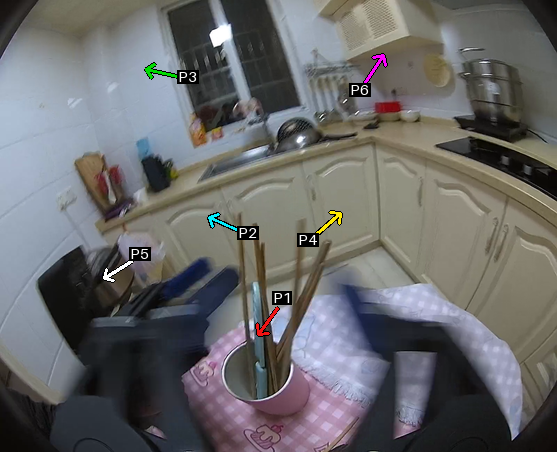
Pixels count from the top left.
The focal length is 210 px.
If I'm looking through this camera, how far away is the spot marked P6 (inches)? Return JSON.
{"estimate_in": 44.4}
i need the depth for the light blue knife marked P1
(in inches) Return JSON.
{"estimate_in": 7.7}
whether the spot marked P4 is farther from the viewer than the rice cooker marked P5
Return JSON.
{"estimate": true}
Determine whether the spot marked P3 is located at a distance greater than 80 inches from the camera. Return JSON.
{"estimate": false}
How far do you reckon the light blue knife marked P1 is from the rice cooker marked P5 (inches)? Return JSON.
{"estimate_in": 30.3}
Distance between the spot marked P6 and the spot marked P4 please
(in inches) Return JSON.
{"estimate_in": 49.2}
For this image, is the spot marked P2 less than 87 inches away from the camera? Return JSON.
{"estimate": true}
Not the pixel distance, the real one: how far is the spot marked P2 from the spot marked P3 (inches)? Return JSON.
{"estimate_in": 50.4}
